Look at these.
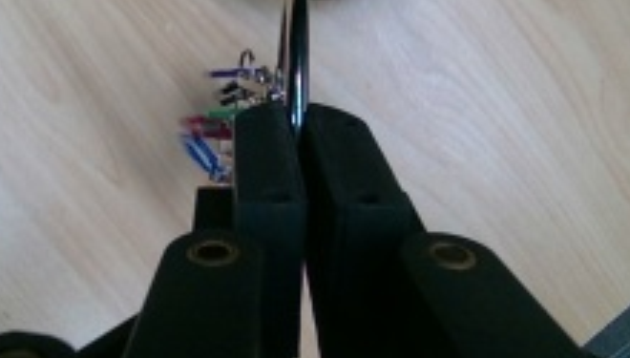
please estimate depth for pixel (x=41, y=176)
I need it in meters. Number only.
0.275

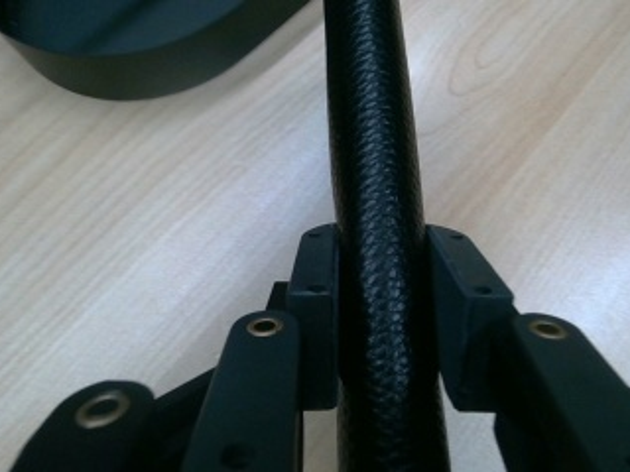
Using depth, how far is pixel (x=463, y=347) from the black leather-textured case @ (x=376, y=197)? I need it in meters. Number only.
0.038

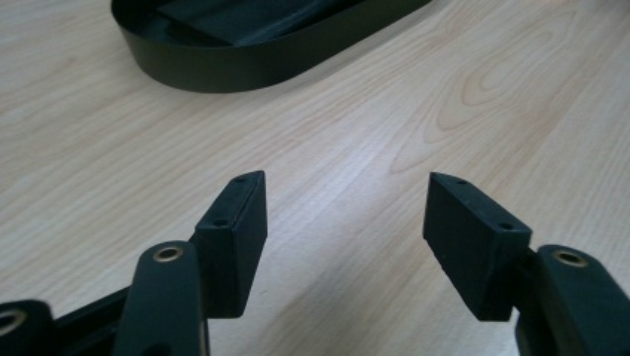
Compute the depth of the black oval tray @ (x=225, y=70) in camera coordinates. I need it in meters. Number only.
0.190

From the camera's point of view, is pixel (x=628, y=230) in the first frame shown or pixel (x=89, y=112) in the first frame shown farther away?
pixel (x=628, y=230) in the first frame shown

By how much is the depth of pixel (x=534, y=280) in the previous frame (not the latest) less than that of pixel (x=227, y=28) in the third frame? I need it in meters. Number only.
0.040

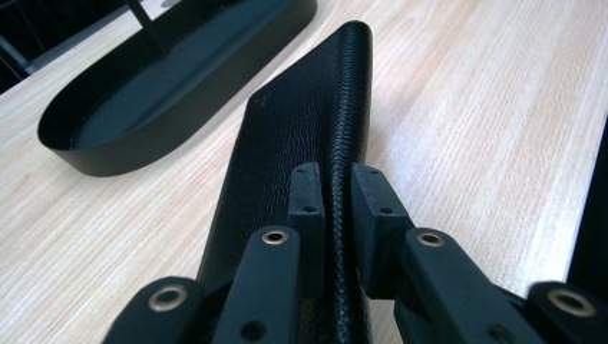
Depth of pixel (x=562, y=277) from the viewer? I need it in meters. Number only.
0.119

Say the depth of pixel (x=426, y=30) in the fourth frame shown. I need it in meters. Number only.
0.243

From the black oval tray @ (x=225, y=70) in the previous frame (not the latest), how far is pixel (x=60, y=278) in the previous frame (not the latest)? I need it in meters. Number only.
0.130

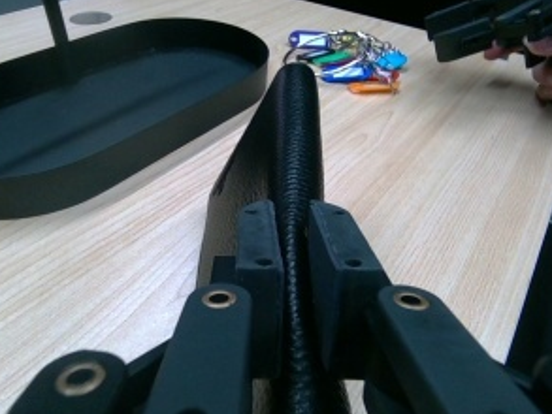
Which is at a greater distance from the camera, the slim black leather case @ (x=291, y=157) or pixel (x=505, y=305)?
pixel (x=505, y=305)

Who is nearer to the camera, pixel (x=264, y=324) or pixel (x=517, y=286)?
pixel (x=264, y=324)

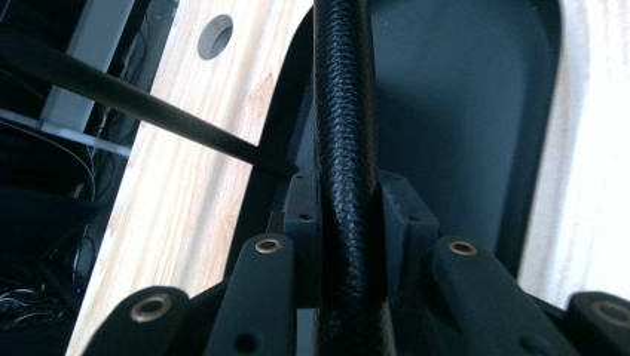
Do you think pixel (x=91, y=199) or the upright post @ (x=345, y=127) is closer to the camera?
upright post @ (x=345, y=127)

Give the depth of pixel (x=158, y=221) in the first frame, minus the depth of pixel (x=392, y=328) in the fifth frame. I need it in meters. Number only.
0.228

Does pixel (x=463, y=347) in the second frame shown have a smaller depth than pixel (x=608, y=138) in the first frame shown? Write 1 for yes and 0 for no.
1

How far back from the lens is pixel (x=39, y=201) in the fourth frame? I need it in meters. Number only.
0.241

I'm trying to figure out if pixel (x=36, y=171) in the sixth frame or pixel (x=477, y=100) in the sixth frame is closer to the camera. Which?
pixel (x=477, y=100) in the sixth frame

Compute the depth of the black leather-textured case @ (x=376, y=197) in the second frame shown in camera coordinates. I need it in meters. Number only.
0.098

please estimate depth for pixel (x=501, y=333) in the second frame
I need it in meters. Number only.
0.072

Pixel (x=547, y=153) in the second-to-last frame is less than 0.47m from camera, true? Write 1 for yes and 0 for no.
1

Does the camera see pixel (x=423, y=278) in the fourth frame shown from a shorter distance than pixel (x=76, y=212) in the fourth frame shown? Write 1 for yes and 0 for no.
1

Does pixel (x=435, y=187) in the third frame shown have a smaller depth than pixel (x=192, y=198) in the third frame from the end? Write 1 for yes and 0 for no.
1

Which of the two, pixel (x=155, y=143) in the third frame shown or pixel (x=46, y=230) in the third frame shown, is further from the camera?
pixel (x=155, y=143) in the third frame shown

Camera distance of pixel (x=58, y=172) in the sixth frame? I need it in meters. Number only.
1.524

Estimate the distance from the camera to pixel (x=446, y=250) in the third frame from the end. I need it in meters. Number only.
0.066

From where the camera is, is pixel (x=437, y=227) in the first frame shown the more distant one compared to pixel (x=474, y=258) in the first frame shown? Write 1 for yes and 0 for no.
1

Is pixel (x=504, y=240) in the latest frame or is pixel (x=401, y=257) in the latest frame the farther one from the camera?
pixel (x=504, y=240) in the latest frame

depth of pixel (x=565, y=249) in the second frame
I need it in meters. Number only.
0.175

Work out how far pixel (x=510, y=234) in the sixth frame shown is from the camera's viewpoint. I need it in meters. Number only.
0.157

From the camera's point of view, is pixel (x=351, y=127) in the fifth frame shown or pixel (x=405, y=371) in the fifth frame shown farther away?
pixel (x=351, y=127) in the fifth frame shown

